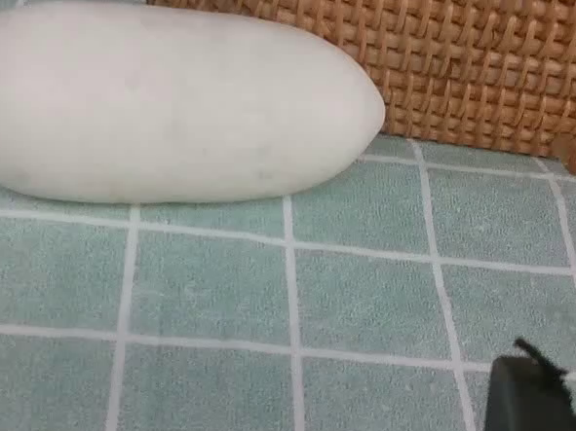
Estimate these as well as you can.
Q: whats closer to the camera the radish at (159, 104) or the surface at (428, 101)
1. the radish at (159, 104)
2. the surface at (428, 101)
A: 1
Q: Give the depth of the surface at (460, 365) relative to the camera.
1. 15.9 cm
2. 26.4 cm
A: 2
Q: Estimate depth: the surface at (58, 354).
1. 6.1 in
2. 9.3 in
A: 2
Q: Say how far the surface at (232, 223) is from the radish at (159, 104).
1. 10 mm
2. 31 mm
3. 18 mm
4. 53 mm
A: 4
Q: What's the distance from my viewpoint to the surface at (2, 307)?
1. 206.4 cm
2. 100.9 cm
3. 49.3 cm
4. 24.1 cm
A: 4
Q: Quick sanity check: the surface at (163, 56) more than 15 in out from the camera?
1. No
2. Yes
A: 1
